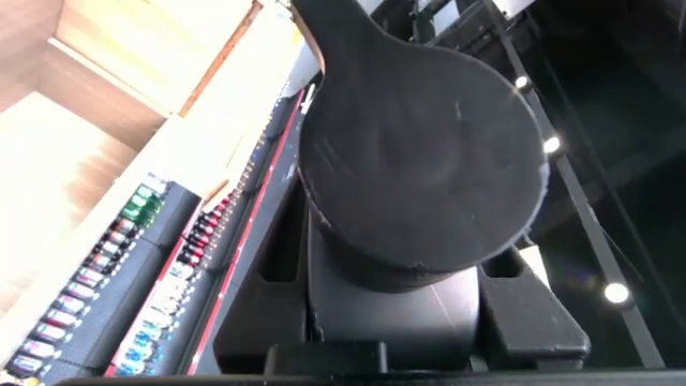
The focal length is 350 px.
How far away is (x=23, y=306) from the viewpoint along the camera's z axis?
44.0cm

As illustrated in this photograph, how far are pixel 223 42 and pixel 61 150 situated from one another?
0.395 meters

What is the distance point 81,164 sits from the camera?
69.7 cm

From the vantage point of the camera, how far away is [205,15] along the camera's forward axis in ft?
1.960

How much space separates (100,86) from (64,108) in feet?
0.377

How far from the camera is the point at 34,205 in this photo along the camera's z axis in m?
0.613

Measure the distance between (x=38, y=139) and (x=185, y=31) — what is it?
36.3cm

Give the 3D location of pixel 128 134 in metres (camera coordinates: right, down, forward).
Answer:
(-0.471, -0.125, 0.758)

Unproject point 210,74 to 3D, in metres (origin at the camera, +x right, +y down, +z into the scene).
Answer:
(-0.261, -0.232, 0.684)

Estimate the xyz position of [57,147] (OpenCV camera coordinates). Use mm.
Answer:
(-566, -88, 681)

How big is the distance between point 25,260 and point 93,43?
0.401 metres

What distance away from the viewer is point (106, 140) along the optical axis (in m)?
0.751

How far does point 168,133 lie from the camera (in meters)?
0.713

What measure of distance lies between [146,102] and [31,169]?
235 millimetres

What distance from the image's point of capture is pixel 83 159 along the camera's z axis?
70.3 centimetres

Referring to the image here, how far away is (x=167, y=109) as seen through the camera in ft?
2.403

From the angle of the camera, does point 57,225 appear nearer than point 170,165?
Yes

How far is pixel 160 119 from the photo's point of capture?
72.8 cm

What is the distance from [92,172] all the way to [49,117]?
0.455ft
